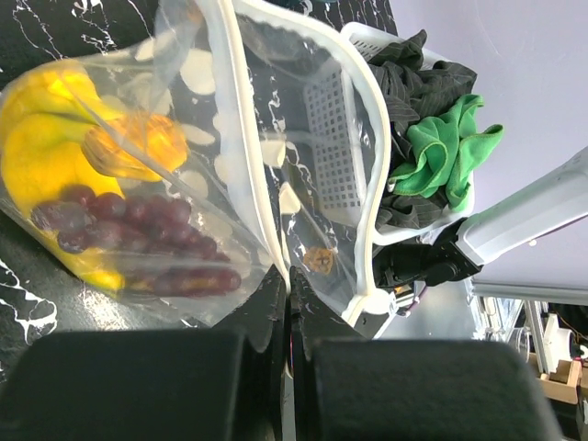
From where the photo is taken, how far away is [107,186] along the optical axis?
0.863 ft

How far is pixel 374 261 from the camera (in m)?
0.590

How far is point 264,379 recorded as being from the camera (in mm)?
48

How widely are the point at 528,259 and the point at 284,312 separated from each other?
866 mm

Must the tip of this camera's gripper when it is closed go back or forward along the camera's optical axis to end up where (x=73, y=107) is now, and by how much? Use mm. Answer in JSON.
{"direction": "forward", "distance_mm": 94}

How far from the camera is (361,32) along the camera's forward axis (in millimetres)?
424

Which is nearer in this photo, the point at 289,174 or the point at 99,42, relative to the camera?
the point at 99,42

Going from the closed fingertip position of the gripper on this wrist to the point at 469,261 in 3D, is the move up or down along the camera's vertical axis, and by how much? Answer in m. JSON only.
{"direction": "down", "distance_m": 0.034}

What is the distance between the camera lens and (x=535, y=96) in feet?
2.121

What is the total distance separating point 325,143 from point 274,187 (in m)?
0.082

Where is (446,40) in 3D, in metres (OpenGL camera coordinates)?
(0.296, 0.358, -0.693)

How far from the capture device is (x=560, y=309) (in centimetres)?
132.6

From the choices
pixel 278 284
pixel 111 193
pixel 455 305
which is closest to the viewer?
pixel 278 284

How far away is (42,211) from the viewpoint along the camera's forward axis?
0.256m

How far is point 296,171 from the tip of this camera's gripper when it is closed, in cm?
32.6

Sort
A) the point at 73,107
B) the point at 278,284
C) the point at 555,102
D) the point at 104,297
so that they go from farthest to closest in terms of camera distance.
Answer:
the point at 555,102 → the point at 104,297 → the point at 73,107 → the point at 278,284

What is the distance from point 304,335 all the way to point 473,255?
0.500m

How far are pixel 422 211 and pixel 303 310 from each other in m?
0.417

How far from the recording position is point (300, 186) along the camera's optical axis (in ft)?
1.540

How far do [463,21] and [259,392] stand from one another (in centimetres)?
79.8

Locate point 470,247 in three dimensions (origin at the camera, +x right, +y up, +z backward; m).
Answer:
(0.250, -0.034, -0.507)

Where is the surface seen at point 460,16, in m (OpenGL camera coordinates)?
(0.309, 0.386, -0.661)

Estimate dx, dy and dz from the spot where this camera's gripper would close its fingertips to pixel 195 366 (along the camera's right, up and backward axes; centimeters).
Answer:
(-0.7, 0.7, 11.7)

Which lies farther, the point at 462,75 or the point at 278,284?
the point at 462,75

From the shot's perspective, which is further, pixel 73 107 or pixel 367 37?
pixel 367 37

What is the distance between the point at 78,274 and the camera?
0.282 meters

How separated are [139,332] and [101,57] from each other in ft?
1.151
